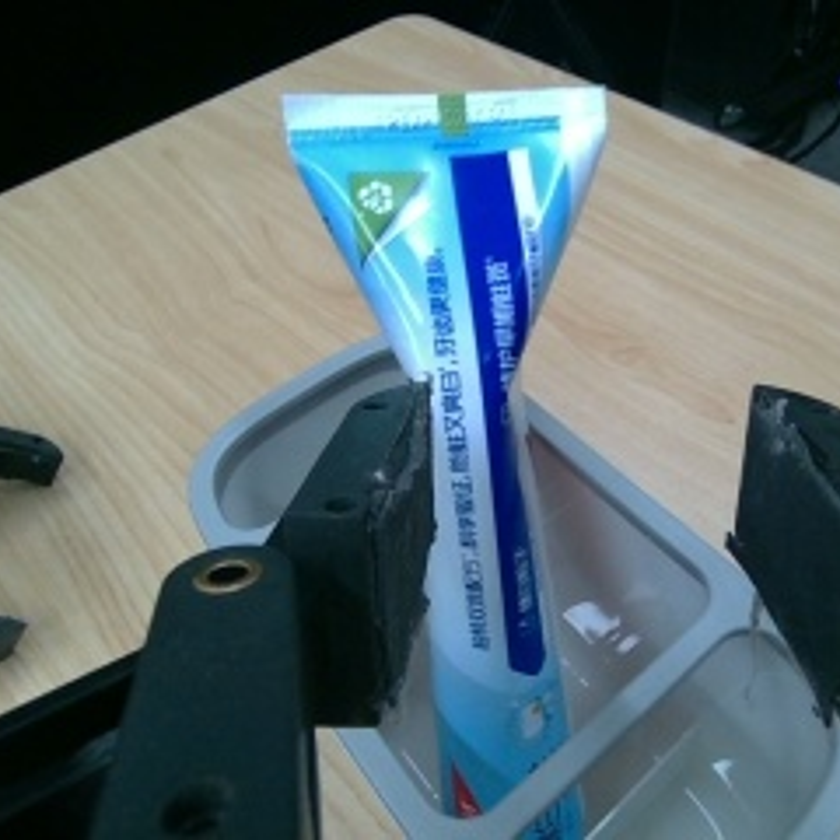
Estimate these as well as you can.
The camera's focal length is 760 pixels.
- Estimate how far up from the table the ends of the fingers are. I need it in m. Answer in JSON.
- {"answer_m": 0.161}
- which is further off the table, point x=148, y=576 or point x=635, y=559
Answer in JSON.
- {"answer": "point x=635, y=559"}
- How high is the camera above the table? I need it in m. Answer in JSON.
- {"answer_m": 0.253}
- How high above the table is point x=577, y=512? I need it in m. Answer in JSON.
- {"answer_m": 0.099}
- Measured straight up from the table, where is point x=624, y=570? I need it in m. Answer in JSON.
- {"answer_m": 0.096}
